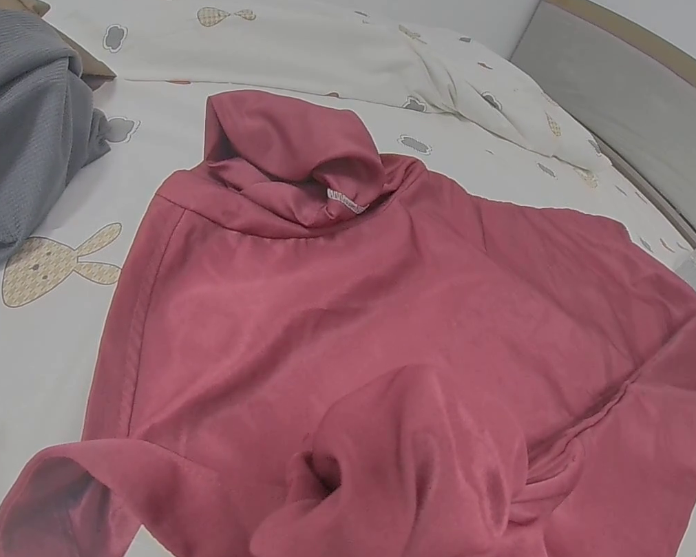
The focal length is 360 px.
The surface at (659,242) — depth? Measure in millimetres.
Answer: Roughly 587 millimetres
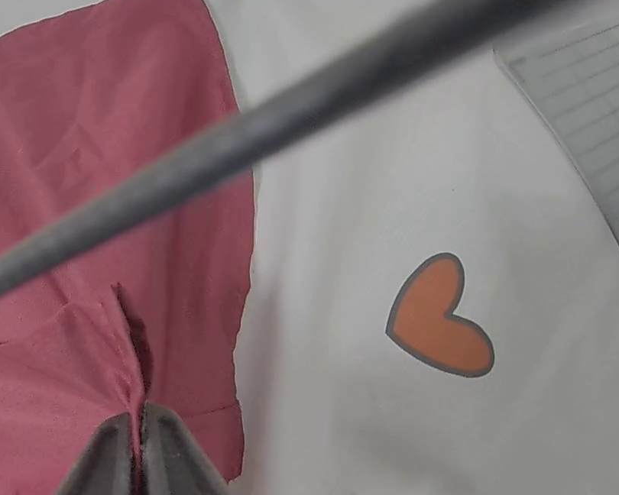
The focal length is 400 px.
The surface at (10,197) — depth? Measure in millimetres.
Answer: Roughly 141 millimetres
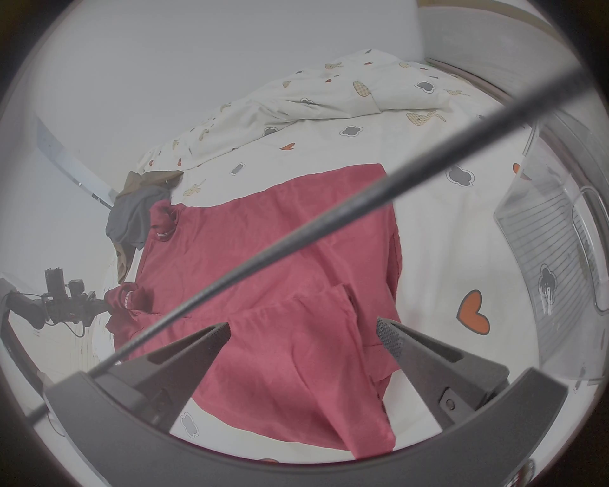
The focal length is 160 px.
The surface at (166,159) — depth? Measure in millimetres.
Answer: Roughly 688 millimetres
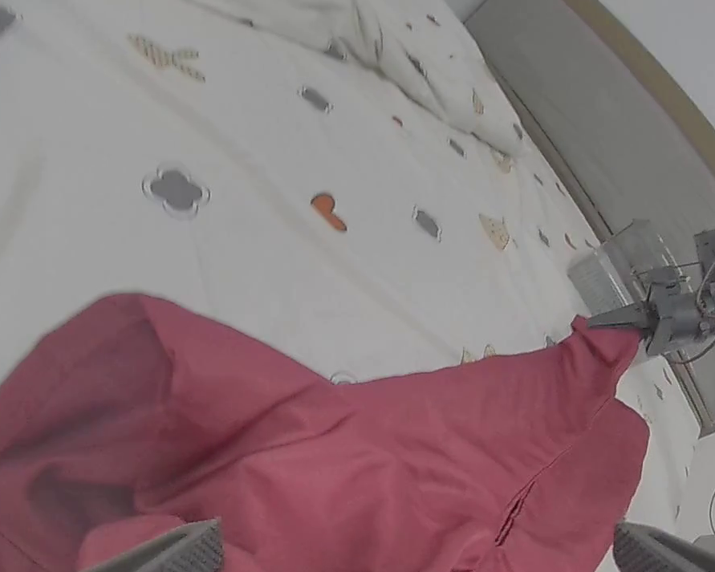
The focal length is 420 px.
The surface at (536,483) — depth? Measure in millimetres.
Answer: Roughly 308 millimetres
